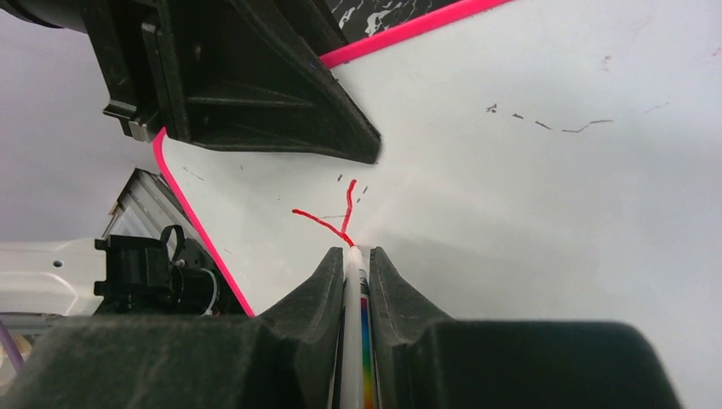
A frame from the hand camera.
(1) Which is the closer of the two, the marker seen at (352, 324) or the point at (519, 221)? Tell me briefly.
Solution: Looks like the marker seen at (352, 324).
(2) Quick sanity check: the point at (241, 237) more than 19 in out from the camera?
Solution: no
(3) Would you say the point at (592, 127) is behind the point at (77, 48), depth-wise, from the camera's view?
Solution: no
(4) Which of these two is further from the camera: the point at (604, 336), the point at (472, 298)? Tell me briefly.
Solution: Farther: the point at (472, 298)
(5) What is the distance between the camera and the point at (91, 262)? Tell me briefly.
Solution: About 13.6 in from the camera.
